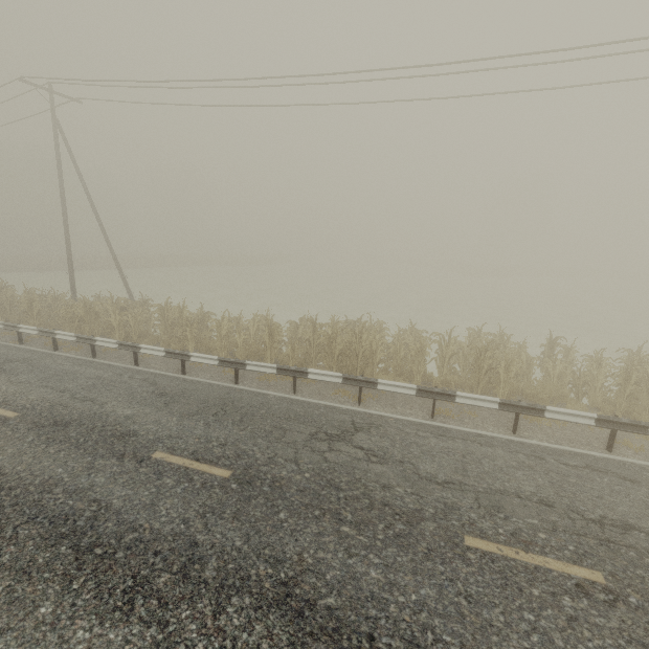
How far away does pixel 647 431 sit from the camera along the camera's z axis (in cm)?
742

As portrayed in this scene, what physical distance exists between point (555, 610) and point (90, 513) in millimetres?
6694

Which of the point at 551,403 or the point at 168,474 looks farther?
the point at 551,403

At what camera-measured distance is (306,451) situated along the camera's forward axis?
709 centimetres

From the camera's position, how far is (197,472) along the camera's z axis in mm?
6315

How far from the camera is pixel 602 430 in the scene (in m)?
8.92

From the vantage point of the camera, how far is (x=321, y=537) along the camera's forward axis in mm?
5066

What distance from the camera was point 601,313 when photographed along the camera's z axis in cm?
2919

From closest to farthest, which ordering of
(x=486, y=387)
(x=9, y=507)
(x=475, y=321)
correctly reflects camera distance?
(x=9, y=507), (x=486, y=387), (x=475, y=321)

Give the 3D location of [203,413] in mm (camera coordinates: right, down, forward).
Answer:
(-3047, 2251, 8440)

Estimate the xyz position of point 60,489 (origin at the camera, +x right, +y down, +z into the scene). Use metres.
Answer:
(-4.57, 2.85, 5.80)

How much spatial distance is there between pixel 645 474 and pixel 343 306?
2234 cm

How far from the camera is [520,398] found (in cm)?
1066

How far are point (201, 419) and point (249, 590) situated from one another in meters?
4.53

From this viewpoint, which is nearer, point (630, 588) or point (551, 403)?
point (630, 588)

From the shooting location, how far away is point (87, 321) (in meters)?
13.9

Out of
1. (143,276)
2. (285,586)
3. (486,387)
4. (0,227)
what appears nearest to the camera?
(285,586)

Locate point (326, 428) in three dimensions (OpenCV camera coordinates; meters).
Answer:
(0.03, 2.49, 8.05)

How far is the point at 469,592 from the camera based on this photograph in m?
4.35
